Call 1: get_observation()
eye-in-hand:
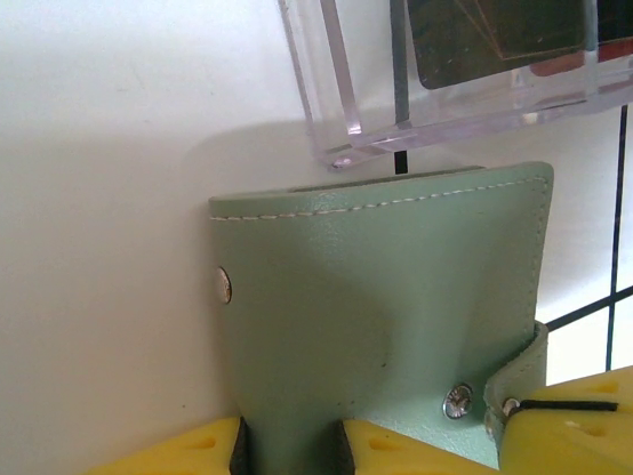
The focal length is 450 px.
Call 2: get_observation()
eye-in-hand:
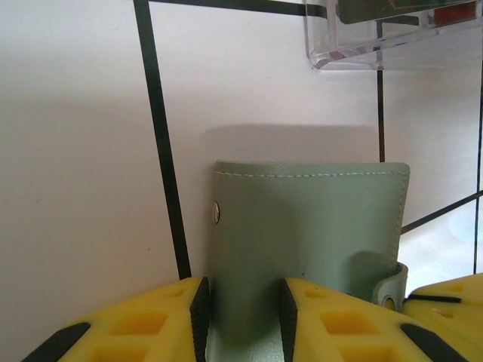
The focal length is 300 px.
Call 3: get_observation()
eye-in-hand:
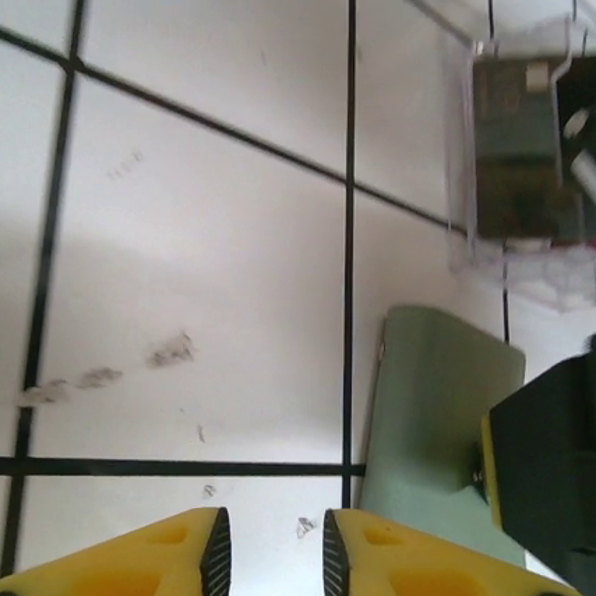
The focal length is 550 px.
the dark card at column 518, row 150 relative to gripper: 100 mm to the right, 39 mm up, 167 mm forward.
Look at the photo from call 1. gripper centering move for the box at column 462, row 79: 35 mm to the right, 68 mm up.
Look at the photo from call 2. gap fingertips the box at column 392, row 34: 99 mm.
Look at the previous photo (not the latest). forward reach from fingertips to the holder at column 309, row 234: 8 mm.
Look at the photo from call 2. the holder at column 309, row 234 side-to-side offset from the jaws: 20 mm to the right.
